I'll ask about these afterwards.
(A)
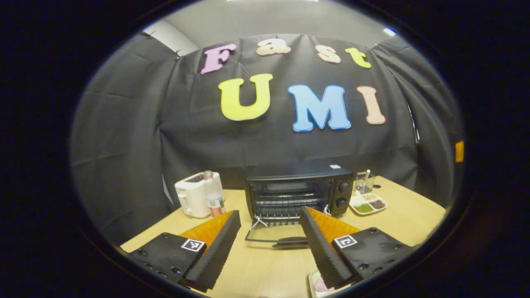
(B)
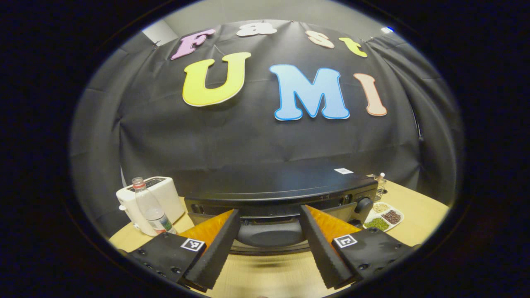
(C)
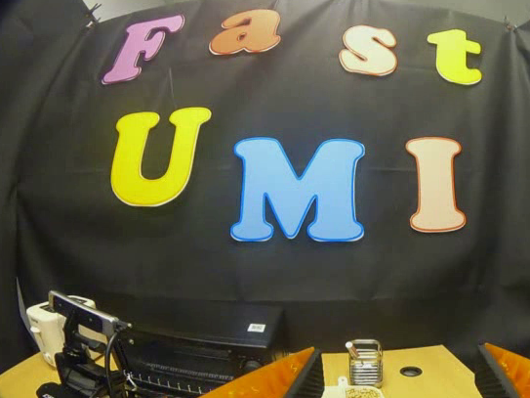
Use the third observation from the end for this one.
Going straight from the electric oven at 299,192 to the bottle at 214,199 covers 33.8cm.
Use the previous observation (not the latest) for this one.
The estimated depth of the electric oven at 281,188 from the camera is 20.9cm.
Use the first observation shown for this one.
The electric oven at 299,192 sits 51.8cm from the camera.
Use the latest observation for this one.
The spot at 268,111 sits 83.7cm from the camera.
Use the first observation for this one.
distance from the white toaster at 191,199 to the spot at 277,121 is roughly 61.2cm
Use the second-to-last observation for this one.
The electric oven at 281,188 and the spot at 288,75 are 56.4cm apart.
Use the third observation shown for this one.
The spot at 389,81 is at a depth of 81.7cm.
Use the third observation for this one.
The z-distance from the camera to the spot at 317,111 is 82.0cm.
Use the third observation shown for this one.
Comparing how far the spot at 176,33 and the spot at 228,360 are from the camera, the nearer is the spot at 228,360.
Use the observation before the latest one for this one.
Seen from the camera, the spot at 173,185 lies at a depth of 37.9cm.
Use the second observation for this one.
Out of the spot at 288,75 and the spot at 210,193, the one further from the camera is the spot at 288,75.
